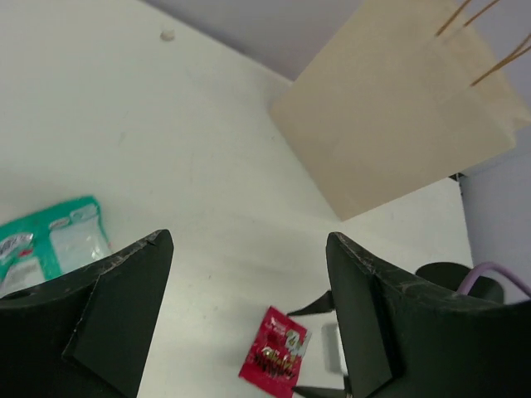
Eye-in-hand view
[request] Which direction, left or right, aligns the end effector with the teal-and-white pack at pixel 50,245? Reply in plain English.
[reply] Easy: left.
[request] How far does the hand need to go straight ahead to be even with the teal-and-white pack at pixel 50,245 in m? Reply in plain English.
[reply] About 0.114 metres.
